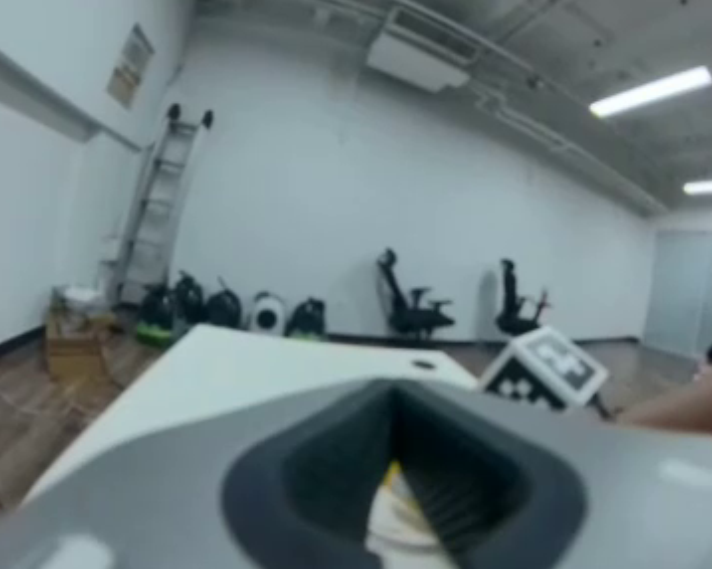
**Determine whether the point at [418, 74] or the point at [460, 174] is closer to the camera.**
point at [418, 74]

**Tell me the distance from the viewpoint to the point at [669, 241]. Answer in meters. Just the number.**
3.88

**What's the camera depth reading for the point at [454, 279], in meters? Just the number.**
3.28

